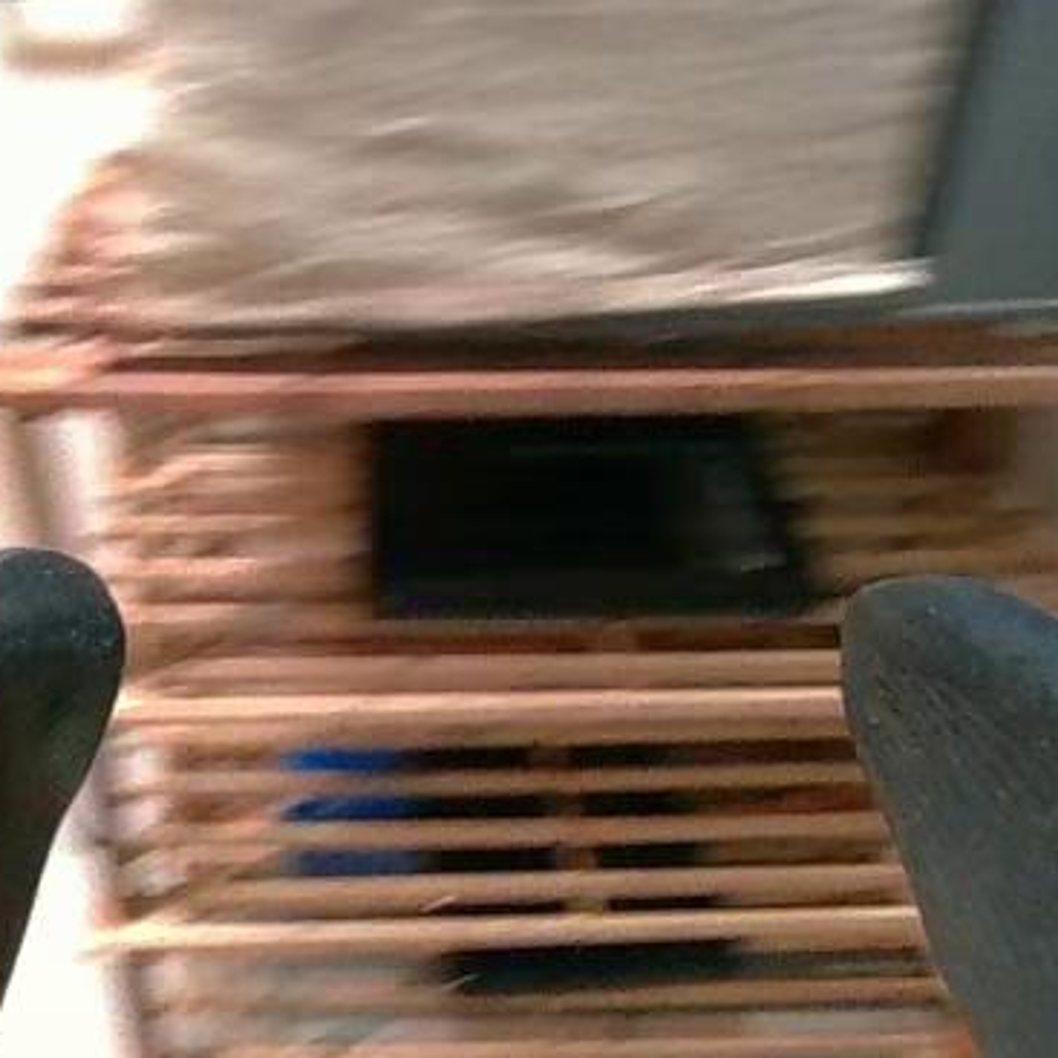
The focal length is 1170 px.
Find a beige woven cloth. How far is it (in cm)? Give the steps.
Position in the image: (503, 64)
Edge pixels: (162, 72), (952, 72)
Size in pixels = 952 - 162 = 790 px
True size ≈ 29.4 cm
Depth = focal length * true size / size in pixels = 1170 * 29.4 / 790 = 43.5 cm
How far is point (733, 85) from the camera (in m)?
0.433
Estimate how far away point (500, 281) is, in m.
0.468
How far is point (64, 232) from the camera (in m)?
0.716
